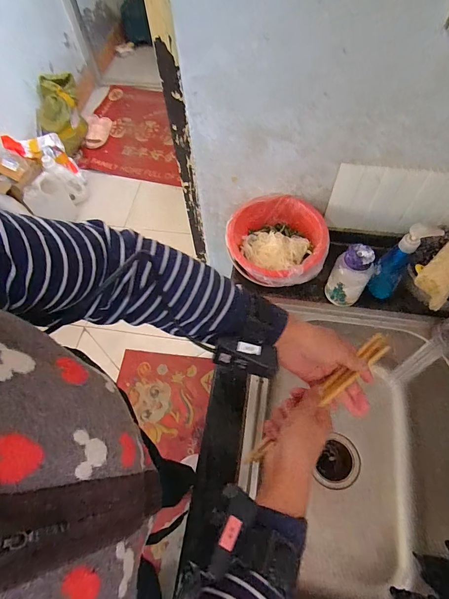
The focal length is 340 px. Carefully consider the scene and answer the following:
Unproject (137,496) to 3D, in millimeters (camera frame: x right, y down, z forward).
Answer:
(-67, 151, 259)

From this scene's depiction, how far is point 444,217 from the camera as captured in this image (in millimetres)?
620

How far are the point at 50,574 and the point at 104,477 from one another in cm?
5.8

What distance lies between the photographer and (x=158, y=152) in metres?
2.032

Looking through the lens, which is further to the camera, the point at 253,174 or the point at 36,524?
the point at 253,174

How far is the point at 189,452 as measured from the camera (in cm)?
124.2

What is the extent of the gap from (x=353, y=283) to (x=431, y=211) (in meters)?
0.206

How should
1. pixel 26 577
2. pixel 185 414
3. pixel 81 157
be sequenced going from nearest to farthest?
1. pixel 26 577
2. pixel 185 414
3. pixel 81 157

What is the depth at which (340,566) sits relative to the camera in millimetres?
636

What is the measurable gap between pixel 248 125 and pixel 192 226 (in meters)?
0.341

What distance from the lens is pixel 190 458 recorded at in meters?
1.188

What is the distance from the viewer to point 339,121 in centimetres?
52.2

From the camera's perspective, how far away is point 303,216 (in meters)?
0.646

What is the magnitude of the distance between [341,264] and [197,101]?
1.200ft

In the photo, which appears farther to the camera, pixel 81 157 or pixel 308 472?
pixel 81 157

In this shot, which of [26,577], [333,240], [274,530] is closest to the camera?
[26,577]

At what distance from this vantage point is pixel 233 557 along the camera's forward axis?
0.980 ft

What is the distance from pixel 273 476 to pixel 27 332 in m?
0.287

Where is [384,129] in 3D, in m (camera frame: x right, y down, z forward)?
(0.245, -0.261, 0.515)

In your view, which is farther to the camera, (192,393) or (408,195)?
(192,393)

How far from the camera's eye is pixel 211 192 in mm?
697

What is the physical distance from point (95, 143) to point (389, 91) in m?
1.992

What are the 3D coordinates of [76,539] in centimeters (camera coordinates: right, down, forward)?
(-8.4, 13.6, 19.0)
